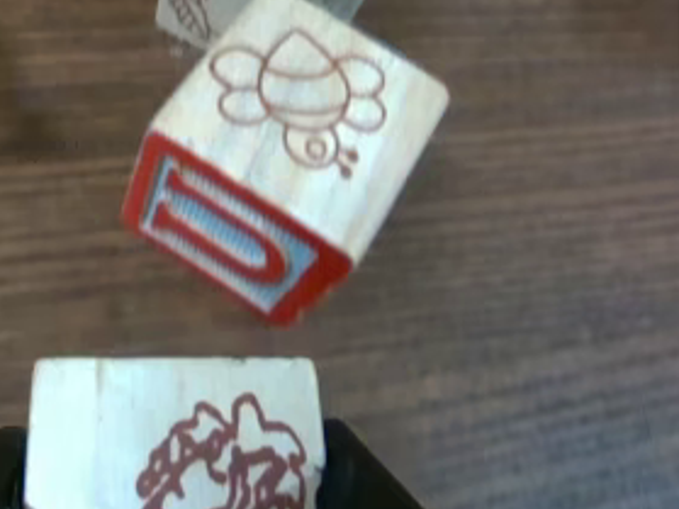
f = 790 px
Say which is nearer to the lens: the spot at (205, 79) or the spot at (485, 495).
The spot at (205, 79).
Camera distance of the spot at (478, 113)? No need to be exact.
Approx. 15 cm.
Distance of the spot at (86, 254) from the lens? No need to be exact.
Approx. 12 cm.
